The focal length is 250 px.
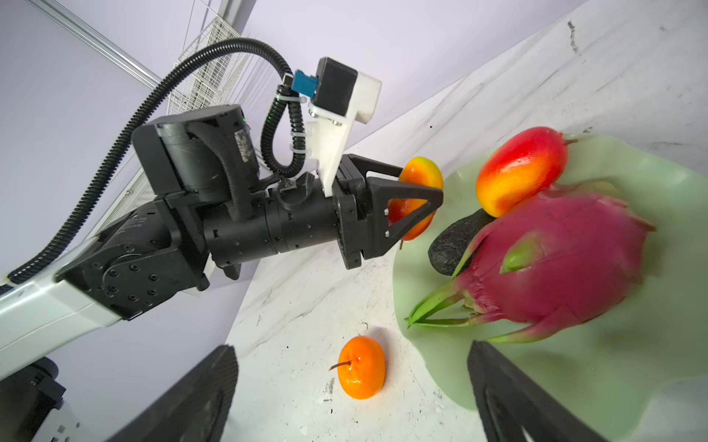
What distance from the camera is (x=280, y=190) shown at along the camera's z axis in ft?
0.686

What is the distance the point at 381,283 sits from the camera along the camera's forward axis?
1.241 feet

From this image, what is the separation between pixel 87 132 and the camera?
0.649 metres

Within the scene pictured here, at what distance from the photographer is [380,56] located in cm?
51.0

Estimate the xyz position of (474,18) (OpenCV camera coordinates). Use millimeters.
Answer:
(210, -308, 417)

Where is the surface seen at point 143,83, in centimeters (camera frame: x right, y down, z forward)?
(-61.7, -36.6, 74.2)

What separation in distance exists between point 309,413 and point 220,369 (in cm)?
35.1

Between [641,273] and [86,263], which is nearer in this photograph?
[641,273]

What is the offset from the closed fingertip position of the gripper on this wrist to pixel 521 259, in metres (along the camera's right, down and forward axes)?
(0.121, -0.021, 0.078)

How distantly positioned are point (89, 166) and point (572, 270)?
959mm

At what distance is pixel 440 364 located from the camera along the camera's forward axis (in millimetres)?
205

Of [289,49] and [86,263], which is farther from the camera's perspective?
[289,49]

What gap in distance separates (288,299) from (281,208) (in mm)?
415

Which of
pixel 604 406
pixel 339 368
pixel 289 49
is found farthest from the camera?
pixel 289 49

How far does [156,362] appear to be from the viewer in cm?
65.8

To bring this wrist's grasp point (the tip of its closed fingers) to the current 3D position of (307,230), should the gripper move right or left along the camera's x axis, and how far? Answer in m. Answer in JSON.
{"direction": "left", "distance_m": 0.035}

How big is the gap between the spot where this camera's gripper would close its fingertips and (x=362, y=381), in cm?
22.7

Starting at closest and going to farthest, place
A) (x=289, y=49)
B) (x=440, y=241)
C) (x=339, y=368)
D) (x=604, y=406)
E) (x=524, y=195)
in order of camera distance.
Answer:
(x=604, y=406) < (x=524, y=195) < (x=440, y=241) < (x=339, y=368) < (x=289, y=49)

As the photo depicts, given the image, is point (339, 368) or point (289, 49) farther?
point (289, 49)

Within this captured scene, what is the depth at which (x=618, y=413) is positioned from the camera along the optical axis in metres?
0.130

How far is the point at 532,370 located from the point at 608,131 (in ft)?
0.772

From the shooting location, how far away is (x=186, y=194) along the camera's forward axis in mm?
179

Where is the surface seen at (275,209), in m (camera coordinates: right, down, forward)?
(-0.061, -0.003, 0.205)

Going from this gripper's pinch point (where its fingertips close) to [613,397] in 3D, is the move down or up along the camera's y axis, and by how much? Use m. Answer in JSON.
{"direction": "down", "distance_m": 0.044}

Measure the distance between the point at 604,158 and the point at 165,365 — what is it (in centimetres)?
94.3

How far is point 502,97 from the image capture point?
14.86 inches

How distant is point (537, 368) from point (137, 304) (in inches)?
12.22
